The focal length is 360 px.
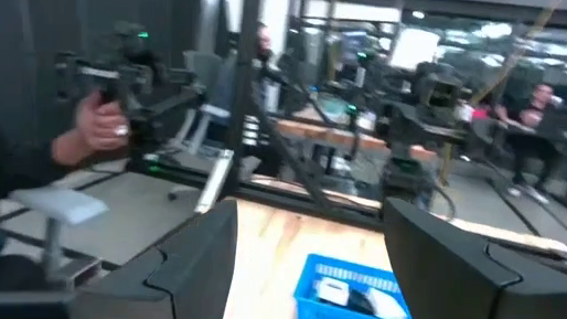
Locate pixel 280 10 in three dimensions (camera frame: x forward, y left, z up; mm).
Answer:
(3734, 29, 1557)

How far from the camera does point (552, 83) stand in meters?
3.903

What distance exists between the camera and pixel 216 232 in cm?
8.3

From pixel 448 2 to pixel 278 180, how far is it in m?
3.934

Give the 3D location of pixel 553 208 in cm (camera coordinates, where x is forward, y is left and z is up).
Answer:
(344.4, -262.3, -47.2)

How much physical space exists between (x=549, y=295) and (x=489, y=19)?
468.6 centimetres

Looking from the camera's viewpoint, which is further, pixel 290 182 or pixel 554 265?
pixel 290 182

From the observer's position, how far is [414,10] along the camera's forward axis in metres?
4.007

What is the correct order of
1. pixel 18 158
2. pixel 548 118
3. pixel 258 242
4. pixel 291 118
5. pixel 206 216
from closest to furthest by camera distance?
pixel 206 216, pixel 258 242, pixel 18 158, pixel 291 118, pixel 548 118

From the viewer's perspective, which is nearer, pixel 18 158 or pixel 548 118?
pixel 18 158

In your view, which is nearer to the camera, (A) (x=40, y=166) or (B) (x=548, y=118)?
(A) (x=40, y=166)

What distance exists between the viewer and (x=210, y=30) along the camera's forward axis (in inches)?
139.58

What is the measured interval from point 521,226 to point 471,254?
3398 mm

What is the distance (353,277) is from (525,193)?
159.71 inches

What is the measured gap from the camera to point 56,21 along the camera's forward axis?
2.467 m

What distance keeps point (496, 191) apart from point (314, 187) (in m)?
3.639

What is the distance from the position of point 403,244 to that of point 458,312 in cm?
2.4

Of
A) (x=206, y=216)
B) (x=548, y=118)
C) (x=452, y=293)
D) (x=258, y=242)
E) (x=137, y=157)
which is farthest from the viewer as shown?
(x=548, y=118)

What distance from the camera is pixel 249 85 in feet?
2.460

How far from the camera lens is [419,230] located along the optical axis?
83 millimetres

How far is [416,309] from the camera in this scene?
0.286ft

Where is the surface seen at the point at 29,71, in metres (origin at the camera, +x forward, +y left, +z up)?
(2.376, 1.697, 0.588)

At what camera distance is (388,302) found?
0.471 metres
